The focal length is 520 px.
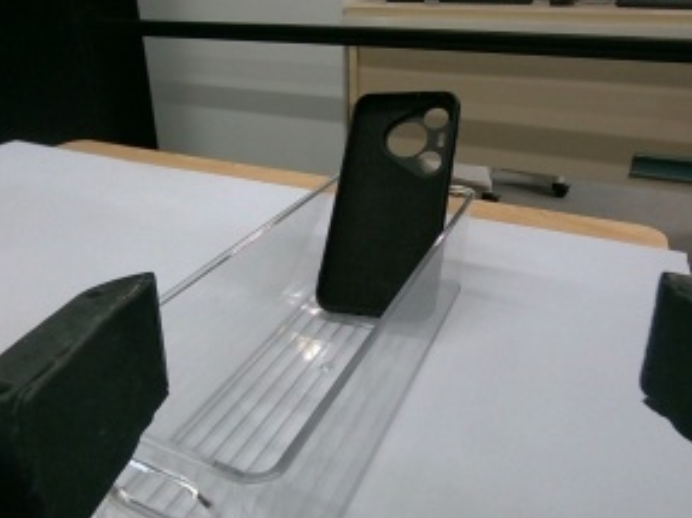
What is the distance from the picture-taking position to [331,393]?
17.8 centimetres

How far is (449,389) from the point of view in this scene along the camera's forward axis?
285 mm

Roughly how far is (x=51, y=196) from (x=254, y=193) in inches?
8.22

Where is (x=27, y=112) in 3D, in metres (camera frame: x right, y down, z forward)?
(-0.918, -0.425, 1.517)

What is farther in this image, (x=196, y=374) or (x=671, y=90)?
(x=671, y=90)

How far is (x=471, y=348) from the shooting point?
316 millimetres

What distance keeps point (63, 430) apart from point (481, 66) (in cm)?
150.2

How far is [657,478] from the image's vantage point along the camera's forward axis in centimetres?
23.2

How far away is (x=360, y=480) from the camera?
0.231 metres

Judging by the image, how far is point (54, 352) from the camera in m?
0.064

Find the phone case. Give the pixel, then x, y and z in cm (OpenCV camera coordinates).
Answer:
(382, 208), at (2.5, -3.5, 35.8)

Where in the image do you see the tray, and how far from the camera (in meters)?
(288, 410), 0.271 meters

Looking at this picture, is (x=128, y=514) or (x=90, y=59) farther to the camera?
(x=90, y=59)

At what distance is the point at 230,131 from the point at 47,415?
186.7 cm

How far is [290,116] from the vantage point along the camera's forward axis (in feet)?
5.587

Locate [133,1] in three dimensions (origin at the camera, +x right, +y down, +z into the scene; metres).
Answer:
(-0.620, -0.756, 1.536)

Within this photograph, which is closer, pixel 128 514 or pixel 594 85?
pixel 128 514

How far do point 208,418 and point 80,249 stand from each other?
9.54 inches

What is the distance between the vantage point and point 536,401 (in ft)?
0.905
